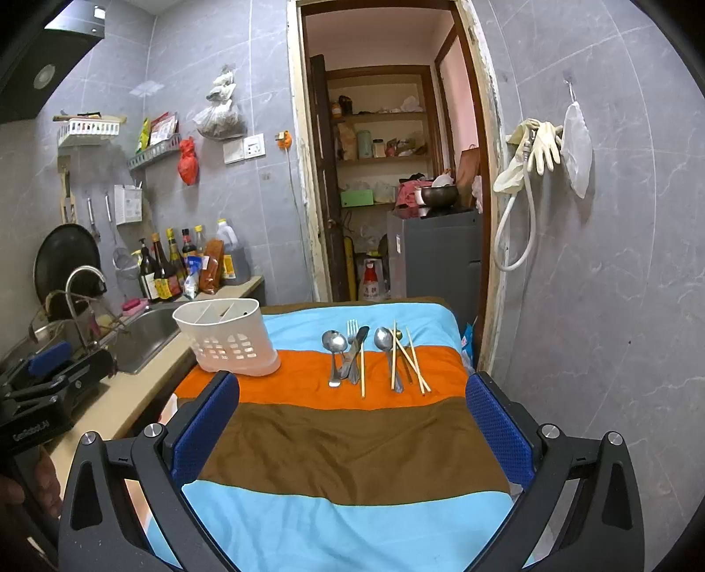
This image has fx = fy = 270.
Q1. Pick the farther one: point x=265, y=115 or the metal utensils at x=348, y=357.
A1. Point x=265, y=115.

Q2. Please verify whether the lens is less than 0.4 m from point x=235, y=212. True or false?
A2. False.

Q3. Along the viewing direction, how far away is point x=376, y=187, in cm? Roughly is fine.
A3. 213 cm.

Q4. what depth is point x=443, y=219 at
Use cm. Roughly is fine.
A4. 128 cm.

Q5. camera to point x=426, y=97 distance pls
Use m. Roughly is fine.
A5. 1.70 m.

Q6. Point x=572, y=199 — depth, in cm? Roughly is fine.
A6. 57 cm.

